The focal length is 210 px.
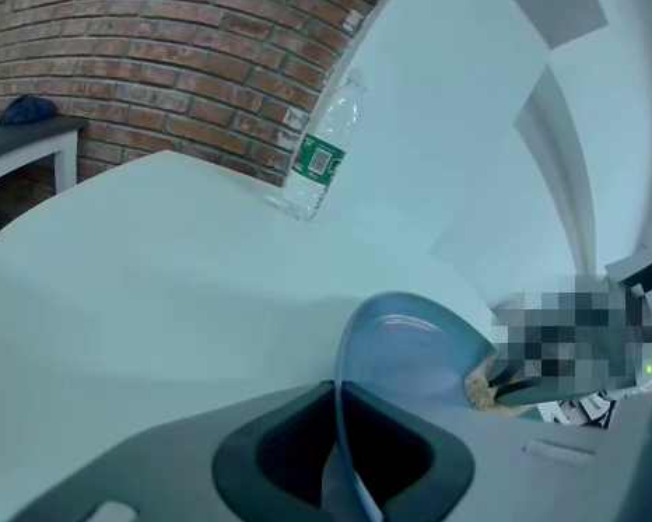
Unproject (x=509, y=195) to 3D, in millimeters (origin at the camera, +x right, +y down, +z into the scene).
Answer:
(578, -223, 531)

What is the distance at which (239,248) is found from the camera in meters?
0.20

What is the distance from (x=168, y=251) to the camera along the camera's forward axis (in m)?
0.15

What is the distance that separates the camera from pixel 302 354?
0.442 ft

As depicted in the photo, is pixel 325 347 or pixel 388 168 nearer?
pixel 325 347

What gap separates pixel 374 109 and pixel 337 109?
16.1 cm

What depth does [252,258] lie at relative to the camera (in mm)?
195

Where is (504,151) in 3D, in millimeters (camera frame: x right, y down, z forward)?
(470, -305, 433)

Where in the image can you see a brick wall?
[149, 28]

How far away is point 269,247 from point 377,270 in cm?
16.1

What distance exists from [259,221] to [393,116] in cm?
33.8

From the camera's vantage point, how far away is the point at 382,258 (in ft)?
1.17

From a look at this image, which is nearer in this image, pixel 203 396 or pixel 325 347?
pixel 203 396

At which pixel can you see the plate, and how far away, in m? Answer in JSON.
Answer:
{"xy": [407, 350], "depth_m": 0.161}

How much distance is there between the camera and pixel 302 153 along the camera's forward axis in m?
0.28

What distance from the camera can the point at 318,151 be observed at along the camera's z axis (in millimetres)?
268

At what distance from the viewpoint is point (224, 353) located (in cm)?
10.9

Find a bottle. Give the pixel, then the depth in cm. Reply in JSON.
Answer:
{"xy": [322, 147], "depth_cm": 26.6}

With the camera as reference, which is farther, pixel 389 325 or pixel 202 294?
pixel 389 325

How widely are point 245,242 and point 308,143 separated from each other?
16.3cm
